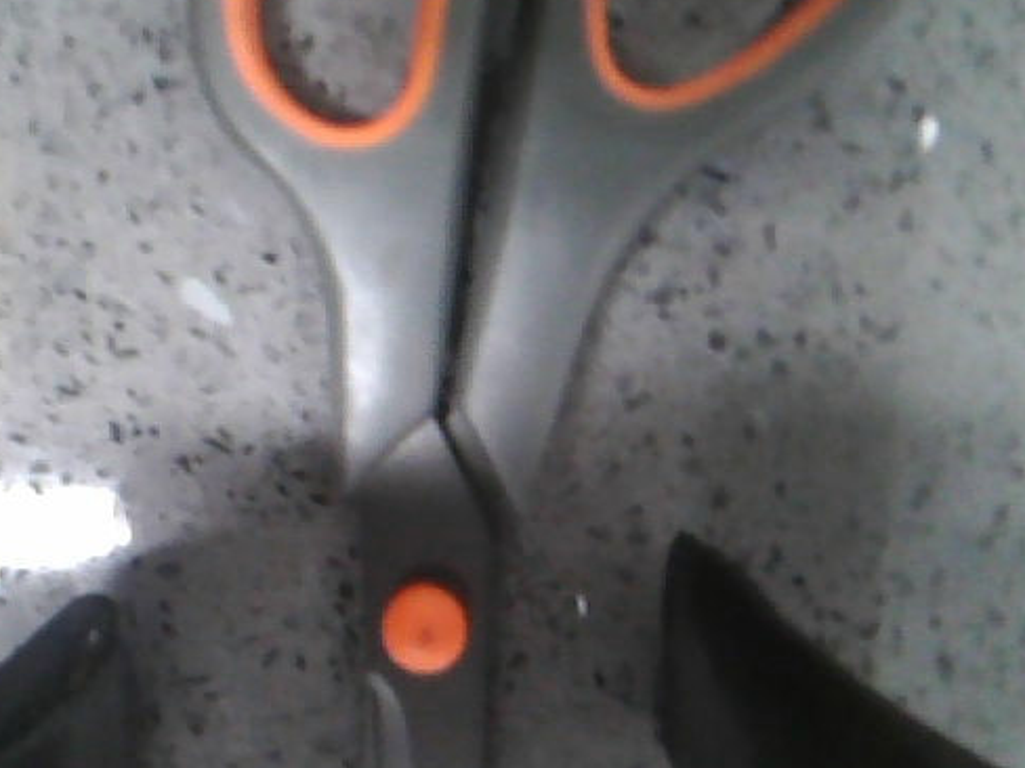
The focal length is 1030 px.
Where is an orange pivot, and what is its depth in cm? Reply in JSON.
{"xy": [423, 630], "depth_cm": 11.9}
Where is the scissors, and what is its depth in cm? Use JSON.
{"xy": [465, 305], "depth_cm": 11.9}
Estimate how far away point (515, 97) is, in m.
0.116
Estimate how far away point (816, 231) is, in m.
0.124
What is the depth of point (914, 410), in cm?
12.6
